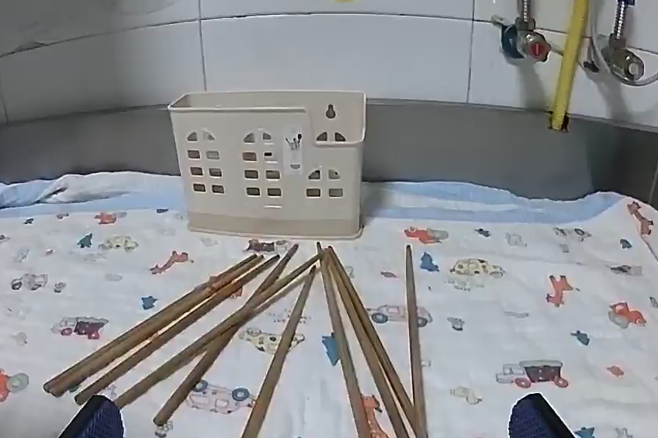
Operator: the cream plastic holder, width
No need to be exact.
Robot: roughly 188 millimeters
